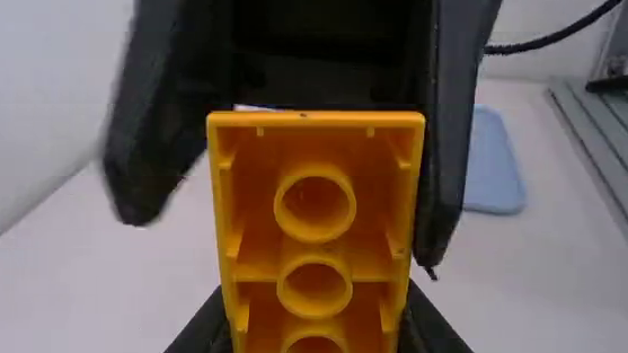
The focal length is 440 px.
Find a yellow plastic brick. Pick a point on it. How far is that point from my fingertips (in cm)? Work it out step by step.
Where the fingertips would meet: pixel (315, 304), depth: about 9.5 cm
Yellow plastic brick: pixel (315, 187), depth: about 8.1 cm
Forward = object depth - fingertip depth = 8.1 - 9.5 = -1.4 cm
Right of the fingertips: about 0.0 cm
Down from the fingertips: about -2.6 cm
Total distance = sqrt(forward^2 + right^2 + down^2) = sqrt((-1.4)^2 + 0.0^2 + (-2.6)^2) = 3.0 cm
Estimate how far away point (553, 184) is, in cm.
57.7
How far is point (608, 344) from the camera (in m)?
0.373
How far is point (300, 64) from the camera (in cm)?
13.4
